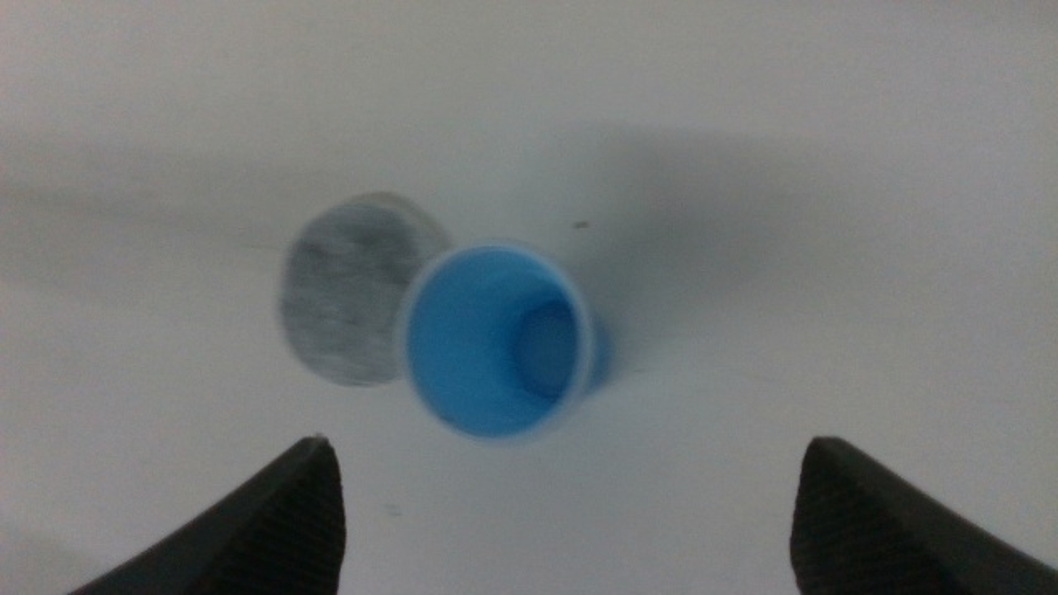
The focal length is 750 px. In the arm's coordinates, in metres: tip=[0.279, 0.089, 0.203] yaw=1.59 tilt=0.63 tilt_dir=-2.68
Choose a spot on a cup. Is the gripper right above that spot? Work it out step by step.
Cup: at (501, 344)
Where the gripper would land: (686, 478)
Gap right in the image ≈ -0.072 m
Gap up in the image ≈ 0.055 m
Image right, in the arm's axes = (cos(yaw), sin(yaw)) = (cos(1.59), sin(1.59)) = (-0.019, 1.000)
Image up, in the arm's axes = (-sin(yaw), cos(yaw)) = (-1.000, -0.019)
Move = gap right · image right + gap up · image up = -0.072 · (-0.019, 1.000) + 0.055 · (-1.000, -0.019) = (-0.054, -0.073) m
Goal = tip + move = (0.279, 0.089) + (-0.054, -0.073) = (0.225, 0.016) m
Length of the move = √((-0.054)² + (-0.073)²) = 0.091 m
Lined up (within 0.02 m)? 0.091 ≥ 0.02, so no
